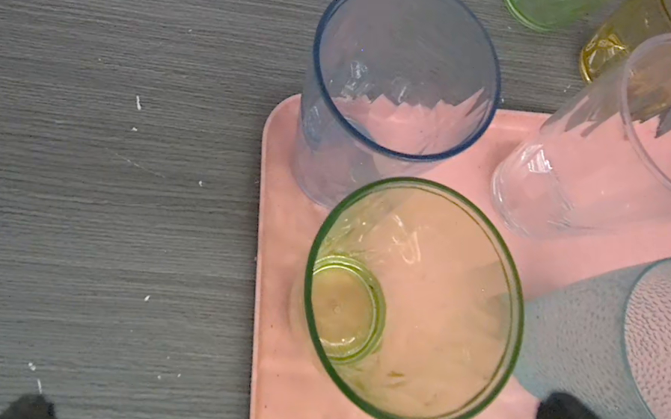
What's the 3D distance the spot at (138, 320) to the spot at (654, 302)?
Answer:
Approximately 0.265 metres
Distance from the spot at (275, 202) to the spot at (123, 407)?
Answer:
Approximately 0.141 metres
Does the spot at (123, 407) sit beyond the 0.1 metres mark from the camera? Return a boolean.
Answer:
True
